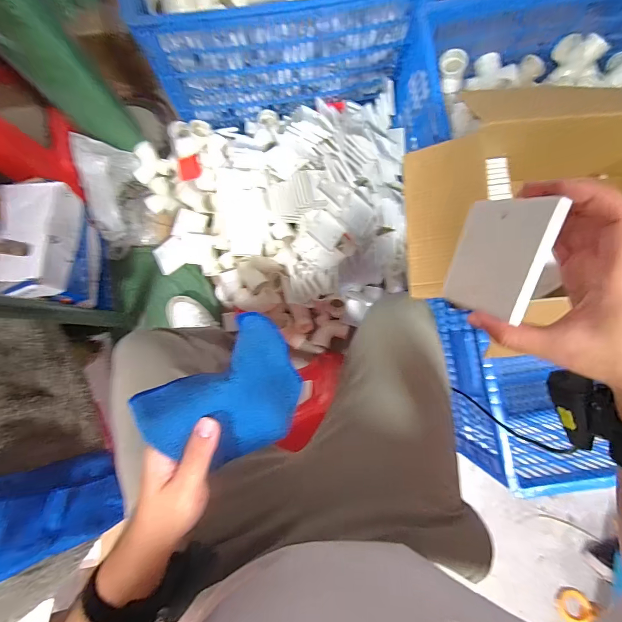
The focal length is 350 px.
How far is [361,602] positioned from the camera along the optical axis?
32.3 centimetres

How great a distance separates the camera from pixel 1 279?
733mm

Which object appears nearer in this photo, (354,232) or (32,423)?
(32,423)

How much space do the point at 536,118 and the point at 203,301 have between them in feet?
2.930

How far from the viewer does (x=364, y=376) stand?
492mm

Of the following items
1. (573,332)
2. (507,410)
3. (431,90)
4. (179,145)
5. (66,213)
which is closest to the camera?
(573,332)

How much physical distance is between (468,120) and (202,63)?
0.613m

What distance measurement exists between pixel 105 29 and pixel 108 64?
2.97 inches

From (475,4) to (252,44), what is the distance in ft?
1.683

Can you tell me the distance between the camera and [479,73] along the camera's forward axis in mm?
825

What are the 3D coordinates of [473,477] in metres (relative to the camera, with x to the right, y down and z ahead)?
(0.486, 0.496, 1.039)

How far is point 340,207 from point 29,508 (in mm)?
869

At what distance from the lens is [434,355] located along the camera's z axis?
512mm

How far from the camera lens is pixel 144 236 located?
103.8cm

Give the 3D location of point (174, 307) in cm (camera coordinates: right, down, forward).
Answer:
(-37.1, -0.9, 94.8)

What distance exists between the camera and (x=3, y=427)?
24.91 inches

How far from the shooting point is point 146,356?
1.624ft

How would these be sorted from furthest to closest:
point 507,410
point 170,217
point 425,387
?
point 170,217, point 507,410, point 425,387

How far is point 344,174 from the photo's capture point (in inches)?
34.42

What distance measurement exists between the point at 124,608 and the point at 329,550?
194 mm

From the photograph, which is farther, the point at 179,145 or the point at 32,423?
the point at 179,145

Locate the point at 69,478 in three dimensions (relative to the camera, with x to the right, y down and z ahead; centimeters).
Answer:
(-46.2, 32.0, 66.5)

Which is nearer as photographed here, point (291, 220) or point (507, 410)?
point (507, 410)
